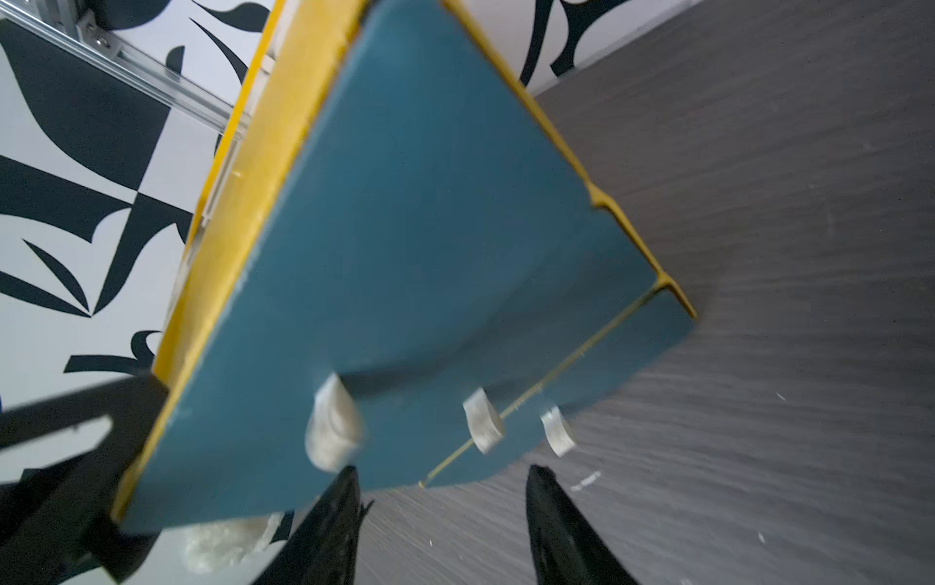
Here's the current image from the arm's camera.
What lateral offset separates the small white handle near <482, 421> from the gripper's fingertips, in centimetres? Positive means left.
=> -1.2
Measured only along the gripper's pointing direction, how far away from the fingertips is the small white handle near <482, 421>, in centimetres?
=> 4.1
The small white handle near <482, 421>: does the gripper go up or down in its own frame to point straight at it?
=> down
